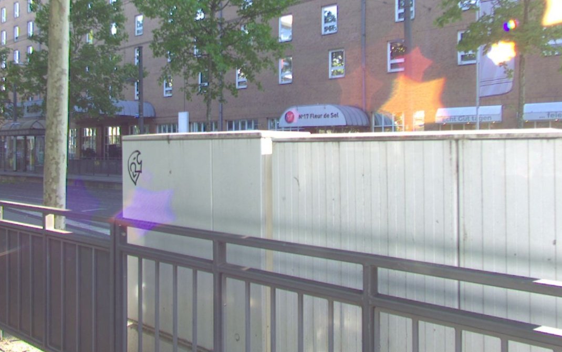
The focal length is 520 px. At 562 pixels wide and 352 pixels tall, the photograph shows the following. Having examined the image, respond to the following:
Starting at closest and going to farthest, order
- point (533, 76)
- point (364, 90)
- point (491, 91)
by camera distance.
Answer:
point (491, 91), point (533, 76), point (364, 90)

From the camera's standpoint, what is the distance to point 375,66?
102ft

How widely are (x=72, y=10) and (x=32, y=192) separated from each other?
60.4 ft

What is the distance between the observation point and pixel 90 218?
40.9 ft

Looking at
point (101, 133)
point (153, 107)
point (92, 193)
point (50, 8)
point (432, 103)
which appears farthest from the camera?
point (101, 133)

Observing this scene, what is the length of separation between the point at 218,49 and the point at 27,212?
10200 millimetres

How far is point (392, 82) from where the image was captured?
30551 millimetres

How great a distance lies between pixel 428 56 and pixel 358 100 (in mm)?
4719

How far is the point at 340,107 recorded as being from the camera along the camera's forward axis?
30.1 metres

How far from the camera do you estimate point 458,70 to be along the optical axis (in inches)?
1118

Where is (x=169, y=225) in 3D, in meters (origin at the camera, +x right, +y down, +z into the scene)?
(-2.42, 1.04, 11.20)

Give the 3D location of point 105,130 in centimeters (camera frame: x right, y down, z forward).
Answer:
(-1660, -413, 4774)

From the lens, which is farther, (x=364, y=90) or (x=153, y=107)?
(x=153, y=107)

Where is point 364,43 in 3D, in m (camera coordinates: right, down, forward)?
(4.87, -7.57, 31.39)

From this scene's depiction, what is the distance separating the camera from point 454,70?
28497mm

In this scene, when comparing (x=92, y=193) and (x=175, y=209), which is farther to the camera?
(x=92, y=193)

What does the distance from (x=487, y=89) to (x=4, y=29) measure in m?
57.1

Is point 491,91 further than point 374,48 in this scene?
No

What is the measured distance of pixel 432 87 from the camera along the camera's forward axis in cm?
2925

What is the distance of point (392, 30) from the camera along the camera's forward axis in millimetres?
30386

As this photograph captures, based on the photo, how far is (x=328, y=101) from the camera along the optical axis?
3301 cm

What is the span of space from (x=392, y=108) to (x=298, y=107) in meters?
6.42

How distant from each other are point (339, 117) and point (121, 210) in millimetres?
17657
